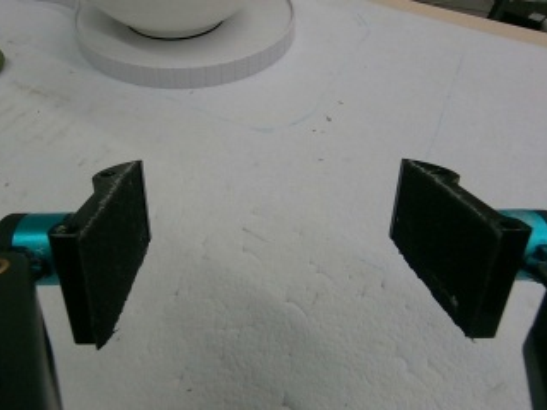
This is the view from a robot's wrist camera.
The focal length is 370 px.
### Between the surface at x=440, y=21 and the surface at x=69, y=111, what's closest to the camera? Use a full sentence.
Looking at the surface at x=440, y=21 and the surface at x=69, y=111, what sits nearer the lens is the surface at x=69, y=111.

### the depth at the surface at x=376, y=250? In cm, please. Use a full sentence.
The surface at x=376, y=250 has a depth from the camera of 17.2 centimetres.

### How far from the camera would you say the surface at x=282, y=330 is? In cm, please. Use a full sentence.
The estimated depth of the surface at x=282, y=330 from the camera is 14.5 centimetres.

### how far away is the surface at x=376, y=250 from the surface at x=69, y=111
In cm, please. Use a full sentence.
The vector from the surface at x=69, y=111 to the surface at x=376, y=250 has a length of 19.2 centimetres.

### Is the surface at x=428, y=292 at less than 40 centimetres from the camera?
Yep

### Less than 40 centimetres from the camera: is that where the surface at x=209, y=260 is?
Yep

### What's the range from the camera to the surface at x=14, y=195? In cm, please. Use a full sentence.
The camera sees the surface at x=14, y=195 at a depth of 17.4 centimetres.

